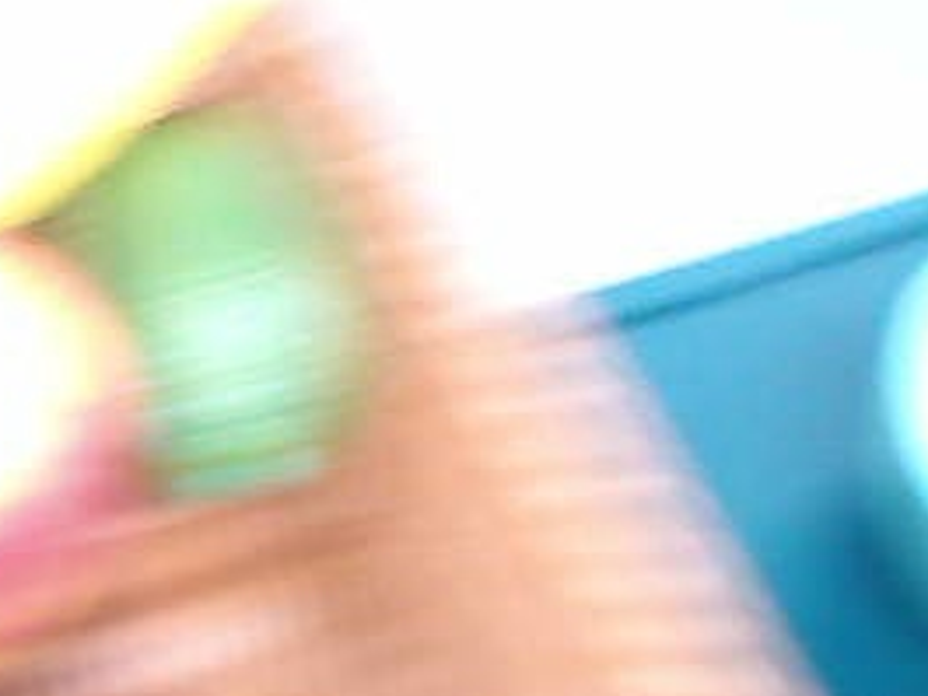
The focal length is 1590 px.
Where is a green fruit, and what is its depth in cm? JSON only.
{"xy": [208, 236], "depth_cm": 30.2}
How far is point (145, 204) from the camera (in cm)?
30.1
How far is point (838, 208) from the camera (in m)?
0.436
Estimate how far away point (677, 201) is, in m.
0.424
